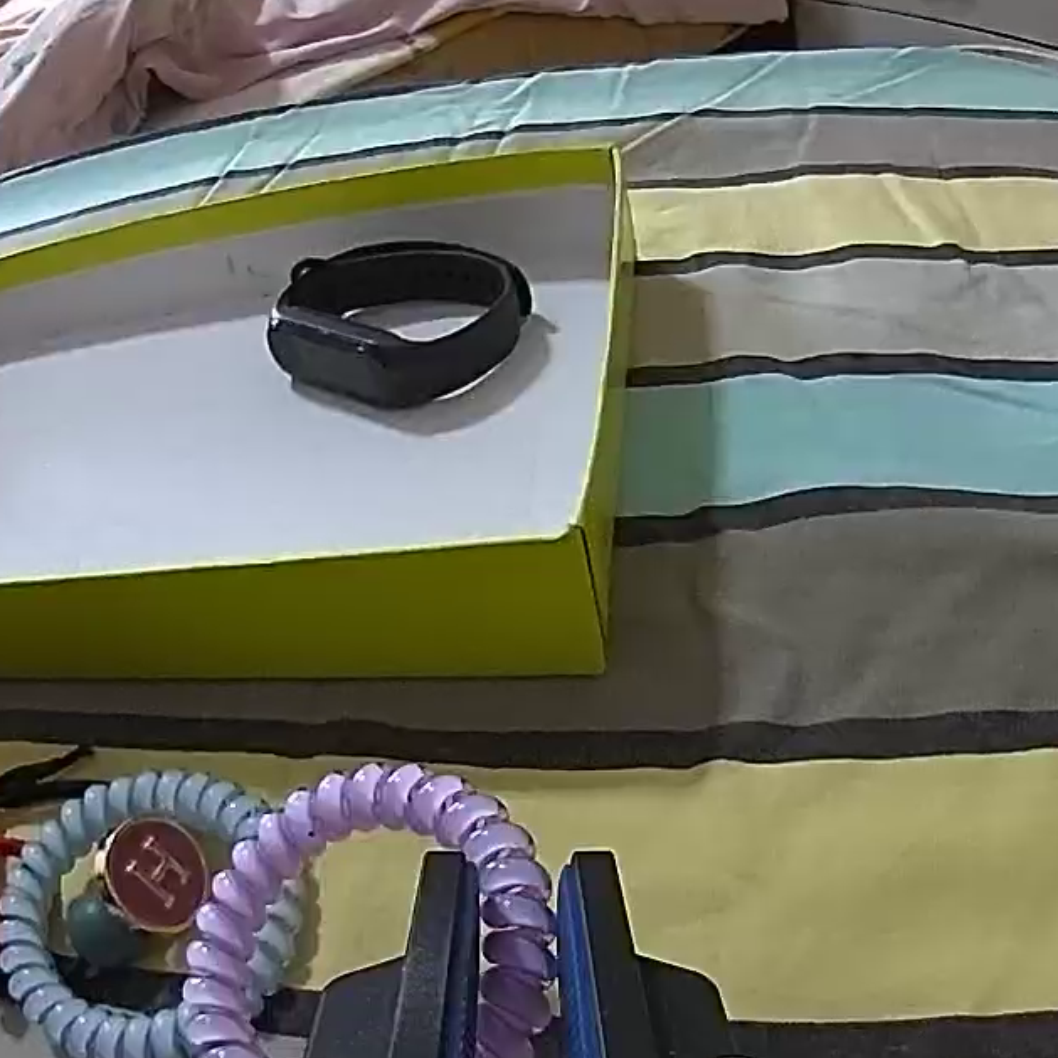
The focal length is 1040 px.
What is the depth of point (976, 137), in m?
0.288
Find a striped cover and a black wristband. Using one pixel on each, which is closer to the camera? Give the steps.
Striped cover: pixel (1023, 730), depth: about 15.4 cm
Black wristband: pixel (323, 343), depth: about 23.6 cm
Compare the depths: 15.4 < 23.6
Closer: striped cover
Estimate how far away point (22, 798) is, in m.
0.185
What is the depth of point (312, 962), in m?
0.154
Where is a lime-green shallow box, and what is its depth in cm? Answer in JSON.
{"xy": [137, 503], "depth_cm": 23.8}
